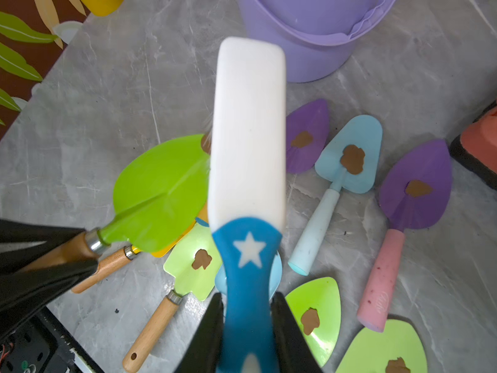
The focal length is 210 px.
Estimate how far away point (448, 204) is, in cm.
24.6
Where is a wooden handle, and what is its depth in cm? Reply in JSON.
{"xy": [156, 327], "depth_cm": 25.6}
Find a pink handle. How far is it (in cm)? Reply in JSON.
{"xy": [373, 310], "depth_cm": 20.8}
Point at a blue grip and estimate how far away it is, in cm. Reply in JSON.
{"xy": [247, 240], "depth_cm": 8.1}
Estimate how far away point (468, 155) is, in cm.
23.2
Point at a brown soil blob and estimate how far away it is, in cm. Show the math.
Pixel: (352, 159)
Edges: (342, 156), (363, 162)
Span in the image = √((363 - 342)² + (162 - 156)²) = 22 px
Actual span ≈ 2.7 cm
Depth = focal length · actual span / span in the image = 210 · 2.7 / 22 = 25.8 cm
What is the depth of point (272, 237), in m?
0.084
